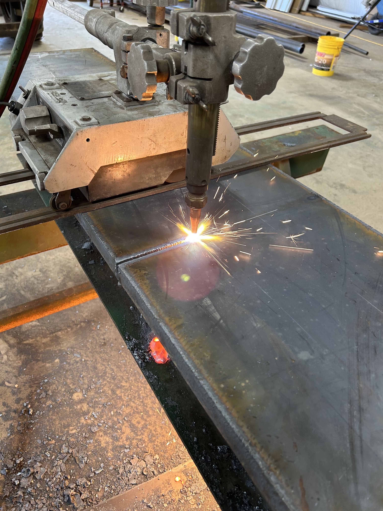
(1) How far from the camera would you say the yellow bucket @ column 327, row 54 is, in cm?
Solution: 403.0
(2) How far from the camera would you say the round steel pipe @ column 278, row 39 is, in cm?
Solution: 466.7
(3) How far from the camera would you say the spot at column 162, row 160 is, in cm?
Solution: 120.7
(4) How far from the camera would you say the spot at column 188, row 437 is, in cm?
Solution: 95.9
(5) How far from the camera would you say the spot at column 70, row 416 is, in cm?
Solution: 158.4
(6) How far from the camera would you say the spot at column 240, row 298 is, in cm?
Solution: 101.2
